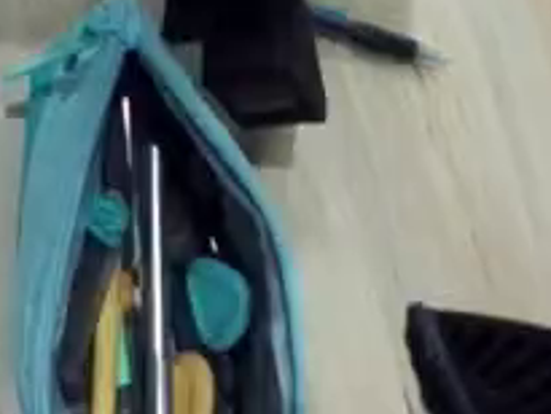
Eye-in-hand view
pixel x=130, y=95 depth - 40.9 centimetres
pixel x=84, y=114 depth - 37.0 centimetres
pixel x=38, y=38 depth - 46.5 centimetres
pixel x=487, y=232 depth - 51.1 centimetres
